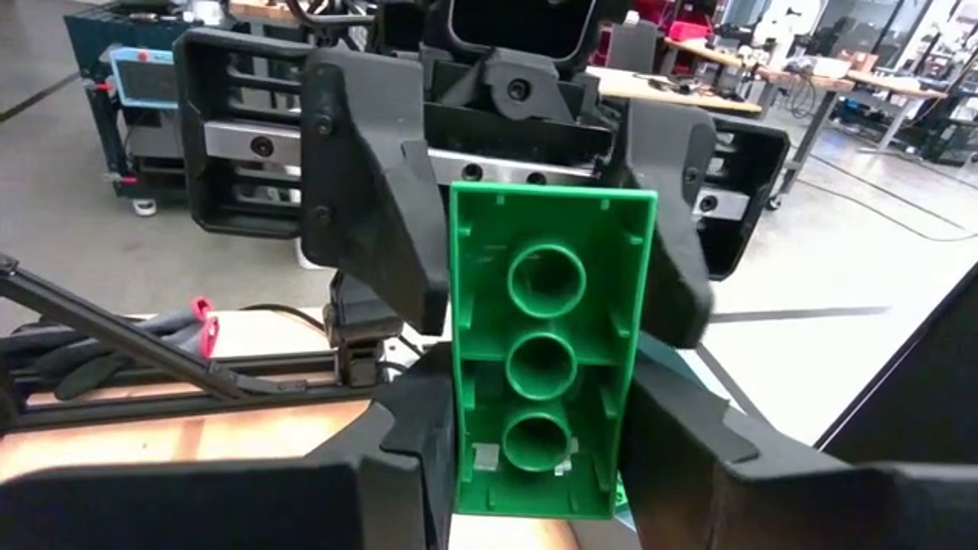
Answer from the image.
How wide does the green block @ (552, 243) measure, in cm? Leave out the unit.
3.2
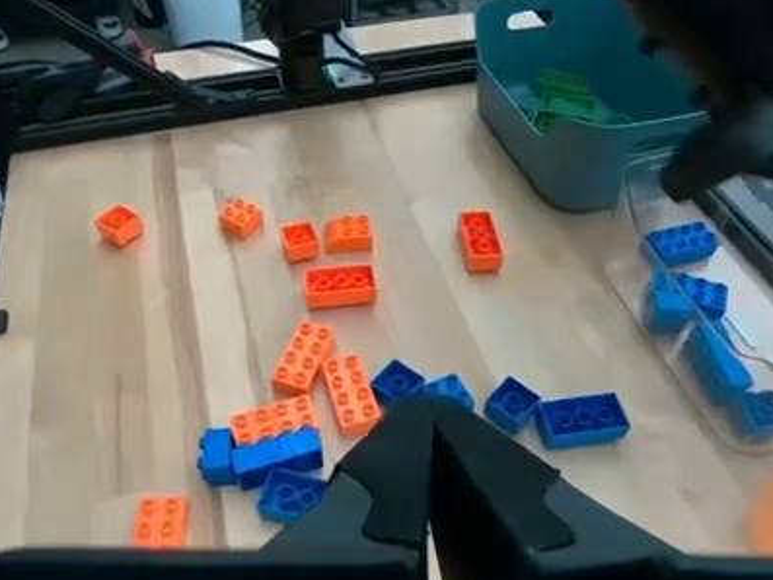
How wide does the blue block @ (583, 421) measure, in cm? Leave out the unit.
3.5
